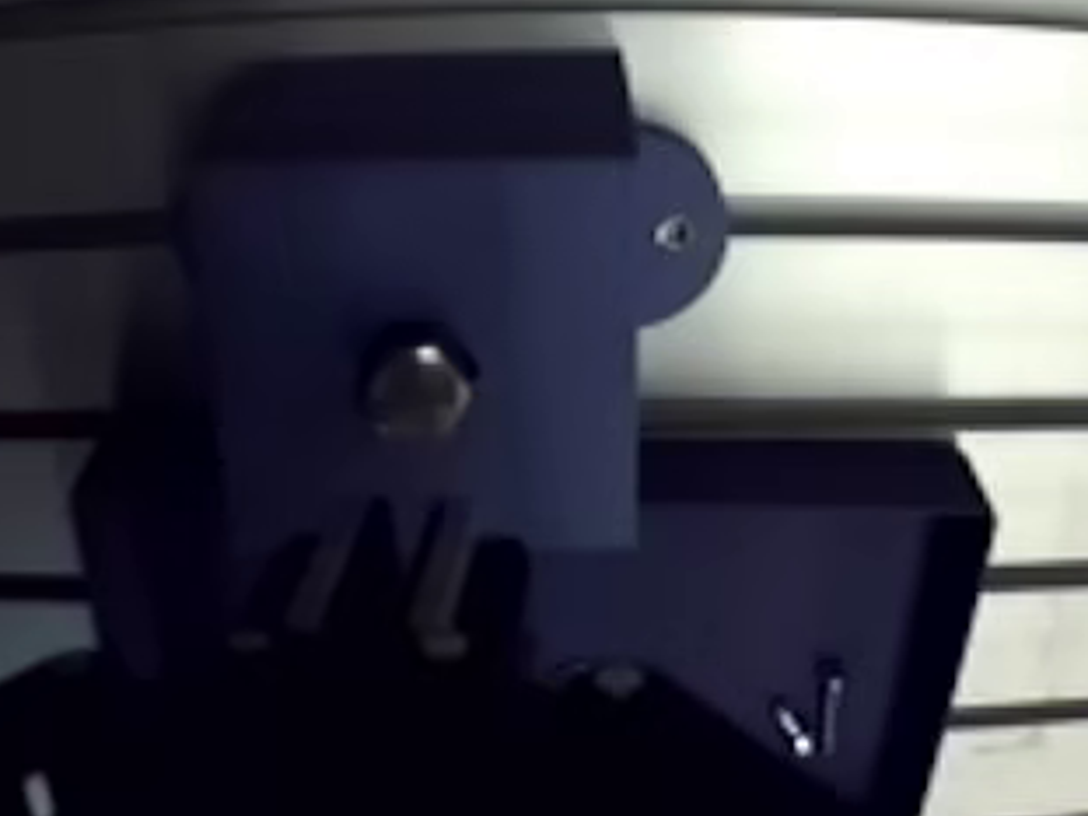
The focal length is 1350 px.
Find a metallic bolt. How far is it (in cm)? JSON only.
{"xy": [418, 383], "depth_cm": 21.9}
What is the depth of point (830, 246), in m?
0.295
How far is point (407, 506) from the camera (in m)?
0.237
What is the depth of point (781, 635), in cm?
34.0
